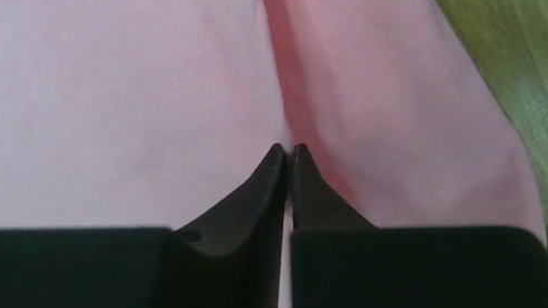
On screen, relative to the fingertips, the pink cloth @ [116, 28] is higher.
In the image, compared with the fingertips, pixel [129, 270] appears lower.
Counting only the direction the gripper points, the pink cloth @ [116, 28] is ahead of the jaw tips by 0.054 m.
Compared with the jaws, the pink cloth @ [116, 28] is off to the left.
